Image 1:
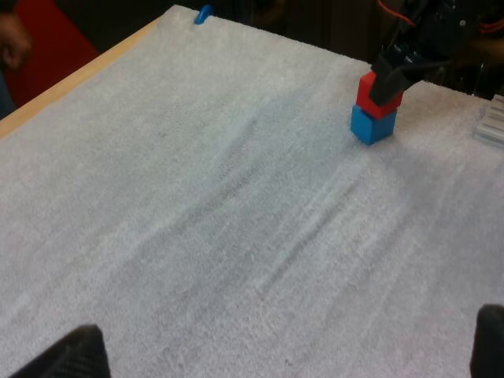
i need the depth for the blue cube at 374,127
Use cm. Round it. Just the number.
56
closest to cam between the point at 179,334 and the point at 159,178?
point at 179,334
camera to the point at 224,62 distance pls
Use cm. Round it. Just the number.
68
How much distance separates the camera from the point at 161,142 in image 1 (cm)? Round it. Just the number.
59
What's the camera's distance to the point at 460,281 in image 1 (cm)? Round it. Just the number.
46
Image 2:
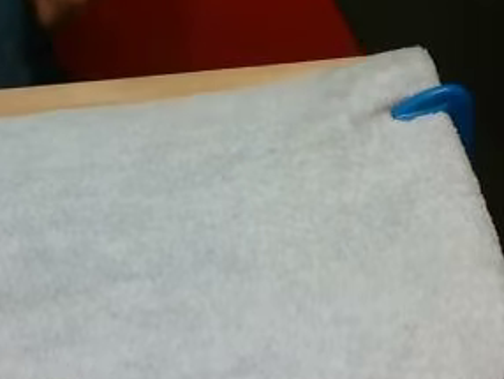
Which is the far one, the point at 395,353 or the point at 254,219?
point at 254,219
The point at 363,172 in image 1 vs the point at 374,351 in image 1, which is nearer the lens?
point at 374,351 in image 1
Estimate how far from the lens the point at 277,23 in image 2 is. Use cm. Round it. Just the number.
107
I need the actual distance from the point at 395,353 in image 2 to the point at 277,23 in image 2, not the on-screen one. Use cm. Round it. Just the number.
56
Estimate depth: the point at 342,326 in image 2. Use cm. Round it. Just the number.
58
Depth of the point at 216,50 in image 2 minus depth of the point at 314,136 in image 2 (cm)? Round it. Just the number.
36
